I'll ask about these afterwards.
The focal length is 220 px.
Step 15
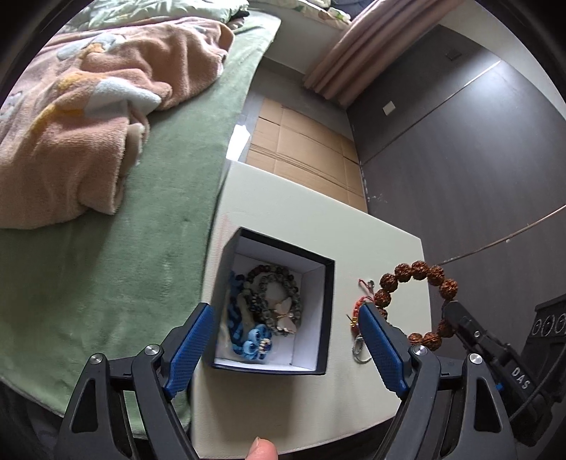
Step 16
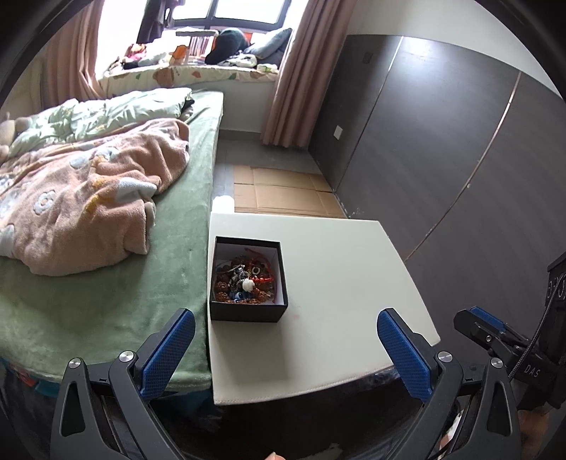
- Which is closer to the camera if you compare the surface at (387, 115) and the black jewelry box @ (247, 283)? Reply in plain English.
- The black jewelry box @ (247, 283) is closer to the camera.
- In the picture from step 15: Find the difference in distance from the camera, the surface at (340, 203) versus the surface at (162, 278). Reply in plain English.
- by 15.7 centimetres
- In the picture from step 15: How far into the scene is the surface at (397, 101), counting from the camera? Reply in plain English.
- It's about 98.9 centimetres away.
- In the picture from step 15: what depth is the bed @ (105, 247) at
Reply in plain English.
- Looks like 16.1 centimetres.
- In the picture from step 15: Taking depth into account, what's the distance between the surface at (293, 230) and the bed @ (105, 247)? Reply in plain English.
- They're about 22.2 centimetres apart.
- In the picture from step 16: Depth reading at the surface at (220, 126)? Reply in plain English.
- The camera is 157.7 centimetres from the surface at (220, 126).
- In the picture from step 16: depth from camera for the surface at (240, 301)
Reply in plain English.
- 29.7 centimetres.
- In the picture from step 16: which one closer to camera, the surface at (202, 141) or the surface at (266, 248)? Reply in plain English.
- Closer: the surface at (266, 248)
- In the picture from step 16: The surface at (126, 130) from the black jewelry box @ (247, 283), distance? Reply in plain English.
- I'd say 74.2 centimetres.
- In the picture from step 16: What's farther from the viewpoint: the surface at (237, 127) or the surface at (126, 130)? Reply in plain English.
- The surface at (237, 127) is the more distant one.
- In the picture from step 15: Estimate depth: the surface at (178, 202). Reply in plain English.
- It's roughly 21.6 centimetres from the lens.
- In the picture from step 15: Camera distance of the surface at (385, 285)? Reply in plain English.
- 18.7 centimetres.
